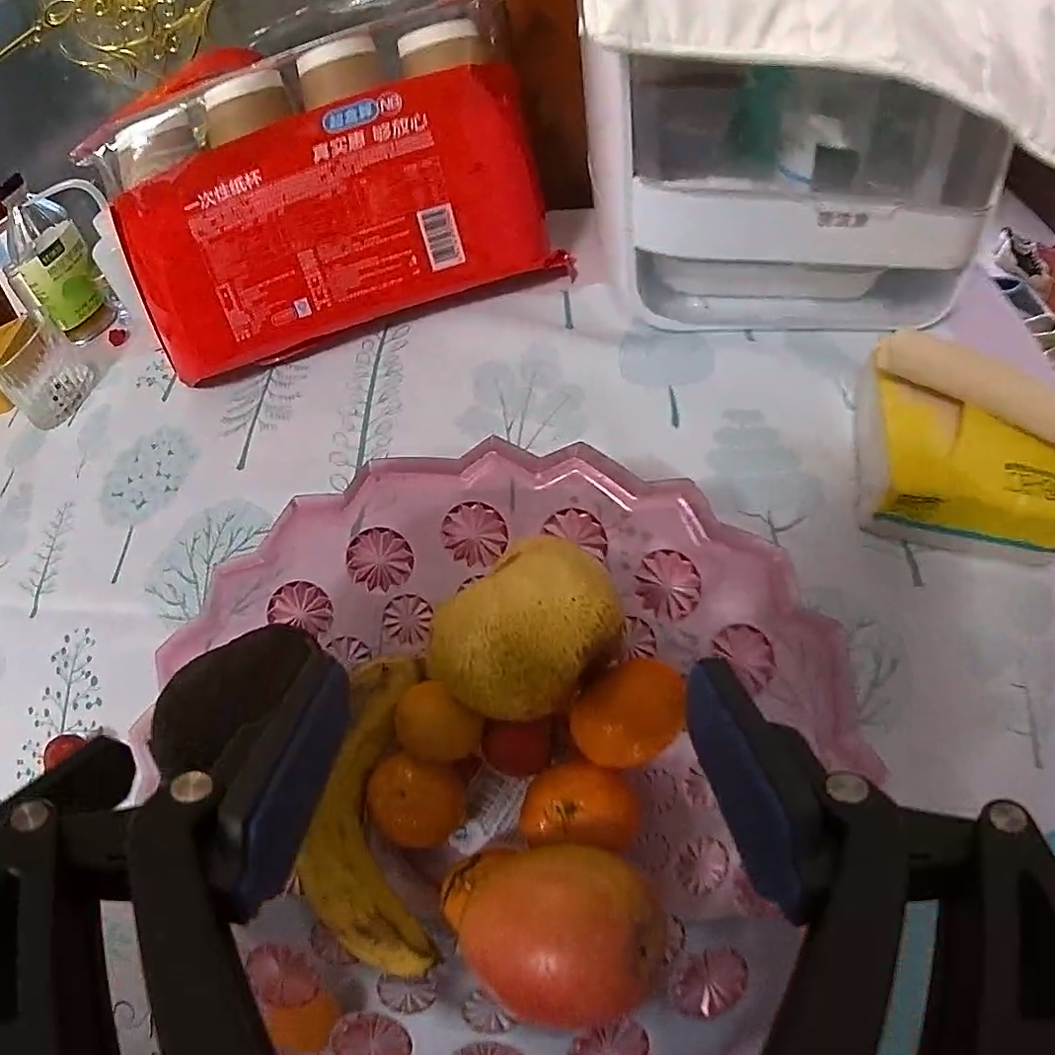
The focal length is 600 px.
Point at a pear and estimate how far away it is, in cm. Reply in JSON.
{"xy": [526, 628], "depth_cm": 19.2}
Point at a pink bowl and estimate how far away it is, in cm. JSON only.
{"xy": [773, 608], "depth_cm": 20.7}
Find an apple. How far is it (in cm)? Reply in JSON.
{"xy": [561, 934], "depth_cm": 14.3}
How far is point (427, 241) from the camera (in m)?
0.360
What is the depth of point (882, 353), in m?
0.262
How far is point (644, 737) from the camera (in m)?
0.197
